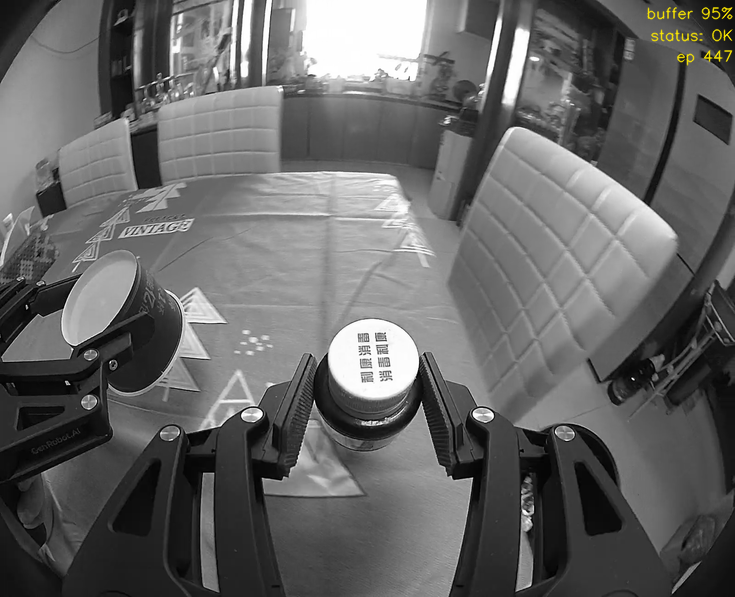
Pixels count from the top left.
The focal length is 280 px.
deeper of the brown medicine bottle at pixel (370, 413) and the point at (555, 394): point at (555, 394)
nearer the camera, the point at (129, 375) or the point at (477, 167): point at (129, 375)
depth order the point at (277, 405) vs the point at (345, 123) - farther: point at (345, 123)
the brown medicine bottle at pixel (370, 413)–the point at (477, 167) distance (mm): 2025
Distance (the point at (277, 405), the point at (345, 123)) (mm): 3072
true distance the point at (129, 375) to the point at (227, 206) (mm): 408
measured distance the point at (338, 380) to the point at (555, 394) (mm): 1382
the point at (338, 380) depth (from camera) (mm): 85
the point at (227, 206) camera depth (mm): 447
